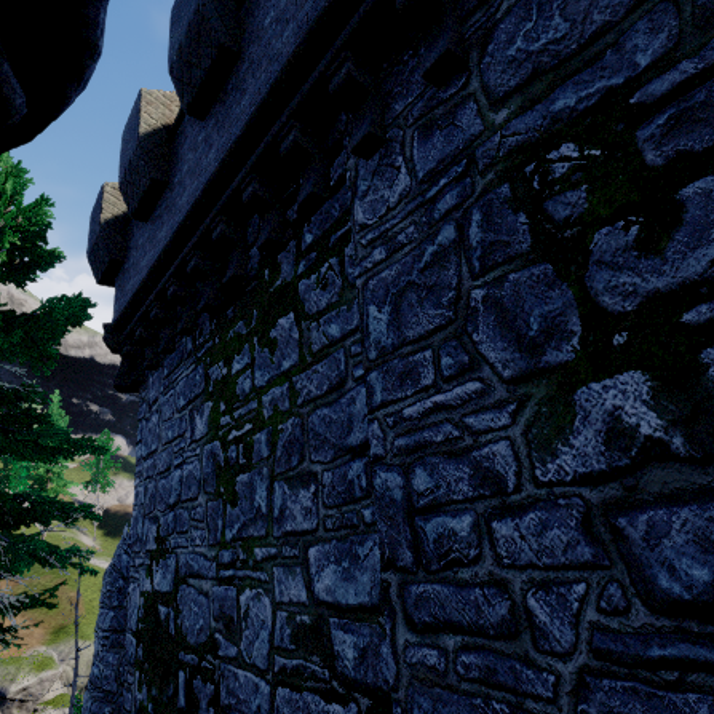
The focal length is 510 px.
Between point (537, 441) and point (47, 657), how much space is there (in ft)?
137

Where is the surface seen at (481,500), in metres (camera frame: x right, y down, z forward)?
(0.82, 0.93, 3.23)

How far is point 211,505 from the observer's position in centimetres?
701

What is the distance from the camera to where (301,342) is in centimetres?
551

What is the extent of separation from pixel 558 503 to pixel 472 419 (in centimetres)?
81

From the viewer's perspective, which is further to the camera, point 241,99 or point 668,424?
point 241,99

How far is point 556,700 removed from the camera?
8.68ft

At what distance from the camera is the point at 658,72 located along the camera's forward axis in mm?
2585

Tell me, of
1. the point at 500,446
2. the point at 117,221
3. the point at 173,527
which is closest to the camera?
the point at 500,446

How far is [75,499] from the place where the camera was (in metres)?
75.7

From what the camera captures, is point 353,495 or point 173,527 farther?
point 173,527

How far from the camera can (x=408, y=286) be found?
4125 mm

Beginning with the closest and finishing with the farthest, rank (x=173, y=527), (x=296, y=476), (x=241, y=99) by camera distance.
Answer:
(x=296, y=476) < (x=241, y=99) < (x=173, y=527)

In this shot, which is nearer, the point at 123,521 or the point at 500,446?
the point at 500,446

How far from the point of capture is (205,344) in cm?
802

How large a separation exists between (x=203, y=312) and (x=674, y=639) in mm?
7015

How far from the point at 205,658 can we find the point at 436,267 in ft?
18.9

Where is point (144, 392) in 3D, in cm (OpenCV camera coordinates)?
(-417, 71, 1065)

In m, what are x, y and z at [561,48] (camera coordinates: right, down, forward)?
(1.30, -1.95, 3.14)

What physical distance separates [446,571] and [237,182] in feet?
16.8

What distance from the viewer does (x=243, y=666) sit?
5.69 metres

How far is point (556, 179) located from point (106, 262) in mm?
10578

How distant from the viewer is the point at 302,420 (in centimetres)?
528
